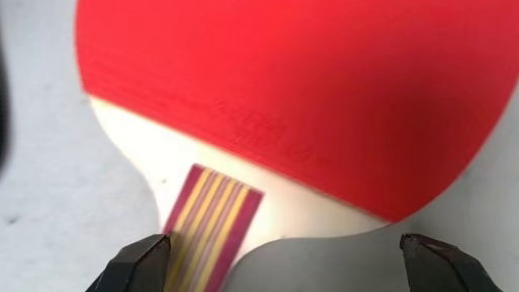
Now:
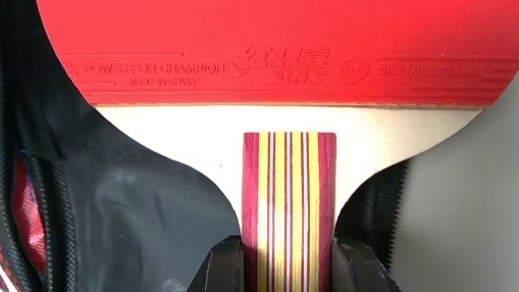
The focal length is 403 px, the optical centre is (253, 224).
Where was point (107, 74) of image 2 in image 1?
moved
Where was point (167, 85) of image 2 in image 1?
moved
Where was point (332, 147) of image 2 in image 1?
moved
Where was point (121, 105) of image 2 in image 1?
moved
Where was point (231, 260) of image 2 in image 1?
on the gripper
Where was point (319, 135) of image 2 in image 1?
moved
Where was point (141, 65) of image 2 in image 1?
moved
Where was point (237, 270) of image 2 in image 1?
on the gripper
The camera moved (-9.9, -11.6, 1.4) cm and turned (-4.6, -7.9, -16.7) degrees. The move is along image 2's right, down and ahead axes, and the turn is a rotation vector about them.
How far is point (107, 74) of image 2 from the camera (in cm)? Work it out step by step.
In image 1: it moved, so can't triangulate
Depth ≈ 11.2 cm
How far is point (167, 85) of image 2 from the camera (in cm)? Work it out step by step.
In image 1: it moved, so can't triangulate
Depth ≈ 11.3 cm
